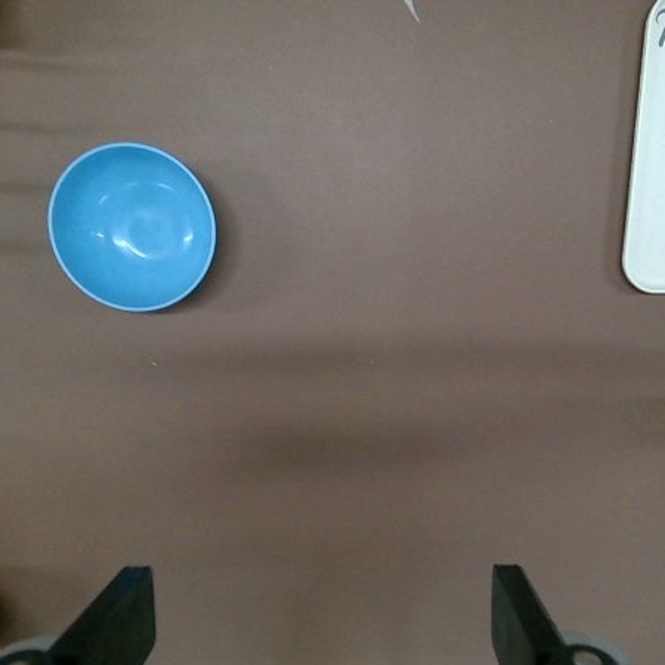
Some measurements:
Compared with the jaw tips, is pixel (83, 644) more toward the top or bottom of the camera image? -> Bottom.
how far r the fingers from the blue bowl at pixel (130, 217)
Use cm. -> Roughly 42.9cm.
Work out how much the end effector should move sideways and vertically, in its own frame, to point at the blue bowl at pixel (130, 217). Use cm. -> 19.2cm left, 15.7cm up.
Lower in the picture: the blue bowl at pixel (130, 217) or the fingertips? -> The fingertips.
